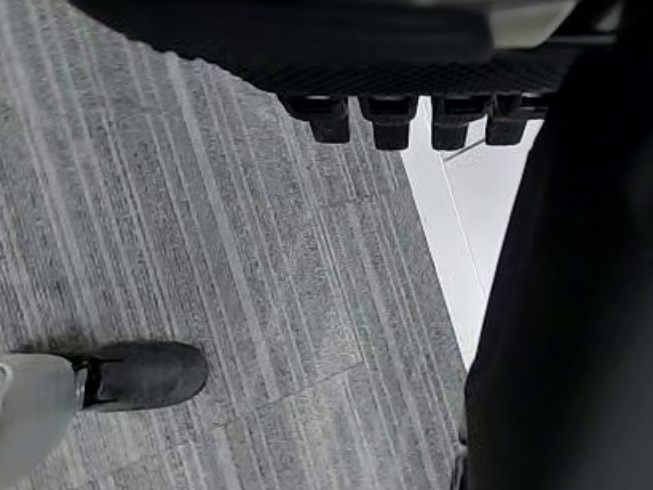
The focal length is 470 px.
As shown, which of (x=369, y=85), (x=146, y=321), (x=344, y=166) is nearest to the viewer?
(x=369, y=85)

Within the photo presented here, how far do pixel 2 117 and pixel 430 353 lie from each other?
0.587 meters

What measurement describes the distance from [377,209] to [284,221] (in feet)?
0.458

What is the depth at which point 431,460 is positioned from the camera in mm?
675

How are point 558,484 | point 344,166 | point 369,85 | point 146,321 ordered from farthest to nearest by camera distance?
1. point 344,166
2. point 146,321
3. point 369,85
4. point 558,484

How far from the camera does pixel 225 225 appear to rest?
0.614 metres

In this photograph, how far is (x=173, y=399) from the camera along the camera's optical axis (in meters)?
0.552

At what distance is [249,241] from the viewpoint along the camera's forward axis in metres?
0.622

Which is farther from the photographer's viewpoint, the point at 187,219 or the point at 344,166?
the point at 344,166

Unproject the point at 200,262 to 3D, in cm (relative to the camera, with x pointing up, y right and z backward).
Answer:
(-2.0, -14.6, -59.9)

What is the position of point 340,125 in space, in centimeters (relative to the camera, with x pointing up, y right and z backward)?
(3.4, 0.4, -13.6)

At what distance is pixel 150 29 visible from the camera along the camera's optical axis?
0.067 meters

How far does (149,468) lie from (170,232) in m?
0.254

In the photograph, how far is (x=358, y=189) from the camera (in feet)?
2.250

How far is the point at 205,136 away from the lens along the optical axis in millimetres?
618

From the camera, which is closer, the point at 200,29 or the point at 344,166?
the point at 200,29

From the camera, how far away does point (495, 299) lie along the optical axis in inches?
2.51

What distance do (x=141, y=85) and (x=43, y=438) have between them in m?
0.402

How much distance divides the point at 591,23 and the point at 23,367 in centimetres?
39.0

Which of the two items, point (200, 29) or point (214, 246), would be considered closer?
point (200, 29)

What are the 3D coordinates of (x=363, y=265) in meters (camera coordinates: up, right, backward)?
(-0.029, 0.053, -0.674)

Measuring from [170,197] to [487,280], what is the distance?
0.406 m

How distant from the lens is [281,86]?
0.085 metres
